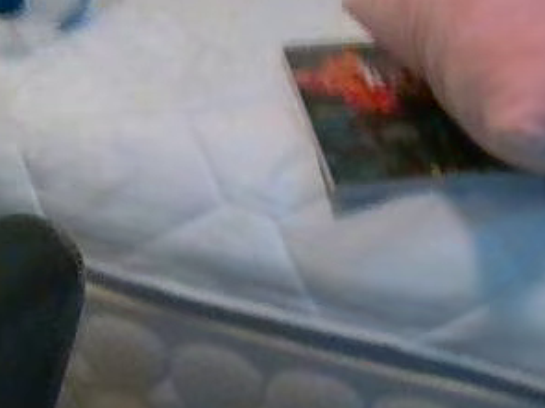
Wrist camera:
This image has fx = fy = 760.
### i need the depth for pixel (479, 314)
Give it in m.
The depth is 0.431 meters.

### From the camera, how far is pixel (15, 41) in m?
Looks like 0.647 meters.

### How far into the scene is pixel (475, 54), counting from the camera in m?
It's roughly 0.416 meters from the lens.

### how about pixel (191, 148), is it farther than 1 meter from the camera
Write 1 for yes and 0 for no.
0

### Pixel (15, 41) and pixel (475, 54): distance in m?
roughly 0.411 meters

### In this picture, how far from the camera is pixel (150, 98) in m?
Pixel (150, 98) sits about 0.565 meters away.

